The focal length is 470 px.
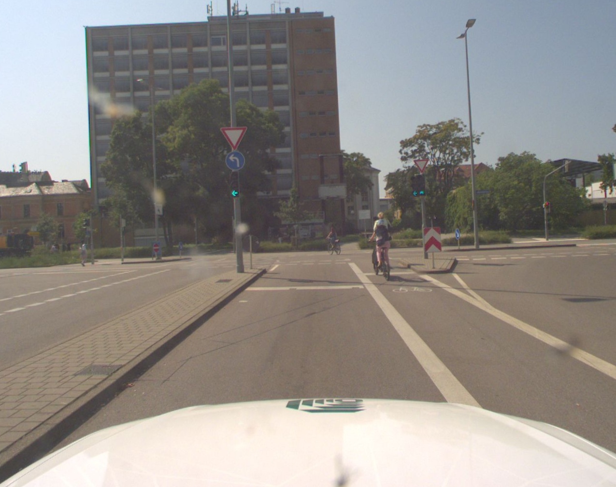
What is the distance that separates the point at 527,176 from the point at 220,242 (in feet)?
116

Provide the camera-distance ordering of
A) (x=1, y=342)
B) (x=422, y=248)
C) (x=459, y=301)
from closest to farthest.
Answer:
(x=1, y=342)
(x=459, y=301)
(x=422, y=248)

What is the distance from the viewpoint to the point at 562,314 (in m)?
7.57

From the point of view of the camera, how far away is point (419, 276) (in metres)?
13.4

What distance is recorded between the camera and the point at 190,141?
166ft

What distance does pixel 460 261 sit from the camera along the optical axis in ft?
56.0

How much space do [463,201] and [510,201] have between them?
760 cm

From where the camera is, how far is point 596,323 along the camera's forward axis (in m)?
6.84

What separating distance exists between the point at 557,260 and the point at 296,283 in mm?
9569

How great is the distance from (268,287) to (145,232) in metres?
61.1

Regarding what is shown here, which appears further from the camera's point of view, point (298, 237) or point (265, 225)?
point (265, 225)

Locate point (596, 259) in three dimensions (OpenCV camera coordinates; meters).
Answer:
(9.78, 0.52, 15.67)

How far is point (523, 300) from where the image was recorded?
9.01 meters

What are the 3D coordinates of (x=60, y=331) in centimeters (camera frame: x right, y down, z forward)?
(-381, 133, 740)

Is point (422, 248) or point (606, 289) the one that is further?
point (422, 248)

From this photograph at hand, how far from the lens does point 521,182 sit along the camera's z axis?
4285cm

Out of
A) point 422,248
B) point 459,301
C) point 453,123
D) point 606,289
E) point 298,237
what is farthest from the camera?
point 453,123

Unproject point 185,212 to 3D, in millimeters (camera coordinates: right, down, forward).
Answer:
(-13696, -3488, 52837)

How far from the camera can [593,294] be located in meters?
9.38

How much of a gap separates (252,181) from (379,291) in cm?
4569

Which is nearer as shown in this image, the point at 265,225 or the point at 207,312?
the point at 207,312

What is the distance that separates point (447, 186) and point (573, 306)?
2572 inches

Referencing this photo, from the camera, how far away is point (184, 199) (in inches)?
2017
